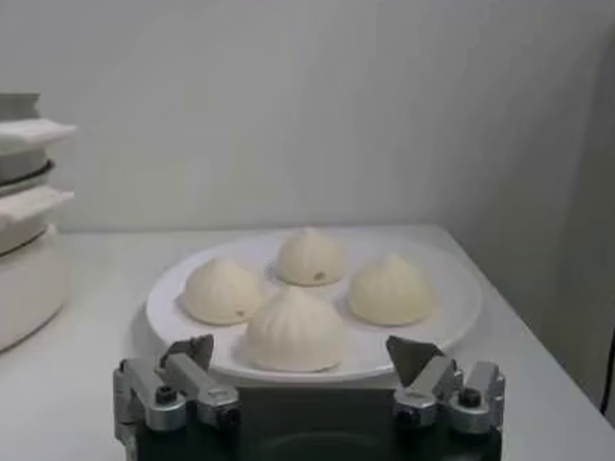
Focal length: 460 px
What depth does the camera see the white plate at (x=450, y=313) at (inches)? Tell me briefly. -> Measured from the camera, the white plate at (x=450, y=313) is 16.1 inches away.
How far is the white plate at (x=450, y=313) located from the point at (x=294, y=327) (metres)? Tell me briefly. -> The white plate at (x=450, y=313) and the point at (x=294, y=327) are 0.155 metres apart.
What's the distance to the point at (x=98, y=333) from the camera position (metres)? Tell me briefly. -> Measured from the camera, the point at (x=98, y=333) is 0.460 metres away.
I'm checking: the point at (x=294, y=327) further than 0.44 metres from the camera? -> No.
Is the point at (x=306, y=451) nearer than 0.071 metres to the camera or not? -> No.
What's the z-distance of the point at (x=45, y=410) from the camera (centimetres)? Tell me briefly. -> Measured from the camera, the point at (x=45, y=410) is 34.6 centimetres away.
